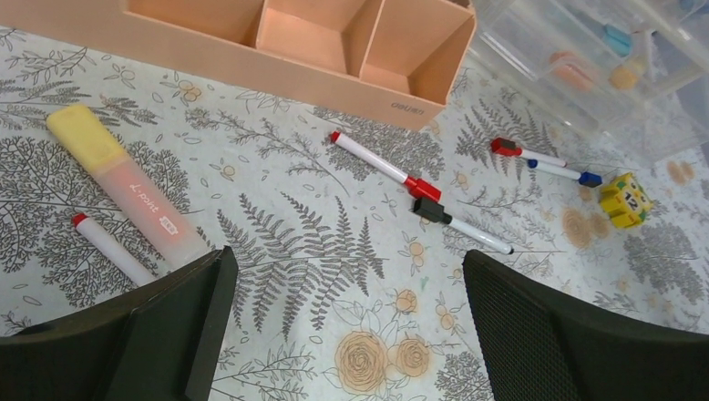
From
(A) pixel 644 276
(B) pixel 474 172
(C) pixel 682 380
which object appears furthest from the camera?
(A) pixel 644 276

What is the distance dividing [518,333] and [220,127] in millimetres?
246

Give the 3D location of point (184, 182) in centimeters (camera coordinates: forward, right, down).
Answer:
(25.7, -11.2, -1.2)

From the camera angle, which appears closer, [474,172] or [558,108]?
[474,172]

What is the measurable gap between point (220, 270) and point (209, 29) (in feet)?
0.738

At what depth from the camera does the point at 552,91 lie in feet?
1.400

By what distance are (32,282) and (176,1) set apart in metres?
0.194

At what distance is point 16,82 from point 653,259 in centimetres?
62.0

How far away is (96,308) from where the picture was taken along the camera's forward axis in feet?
0.283

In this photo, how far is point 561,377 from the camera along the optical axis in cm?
7.8

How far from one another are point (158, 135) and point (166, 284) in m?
0.189

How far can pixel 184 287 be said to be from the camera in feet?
0.339

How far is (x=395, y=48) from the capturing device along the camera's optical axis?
35.2cm

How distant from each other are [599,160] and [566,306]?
48.1 centimetres

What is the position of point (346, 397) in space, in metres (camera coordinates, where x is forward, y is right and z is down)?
(0.251, -0.005, 0.128)

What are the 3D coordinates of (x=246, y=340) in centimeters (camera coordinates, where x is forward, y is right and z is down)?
(23.8, -6.6, 8.6)

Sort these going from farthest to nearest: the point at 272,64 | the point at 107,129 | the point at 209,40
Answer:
the point at 272,64 > the point at 209,40 > the point at 107,129

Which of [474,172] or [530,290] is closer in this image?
[530,290]

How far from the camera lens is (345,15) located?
315mm

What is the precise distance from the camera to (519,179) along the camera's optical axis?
0.408 metres

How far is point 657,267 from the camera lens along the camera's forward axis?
45.7 centimetres

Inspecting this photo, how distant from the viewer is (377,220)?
31.2 centimetres

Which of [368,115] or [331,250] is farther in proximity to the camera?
[368,115]
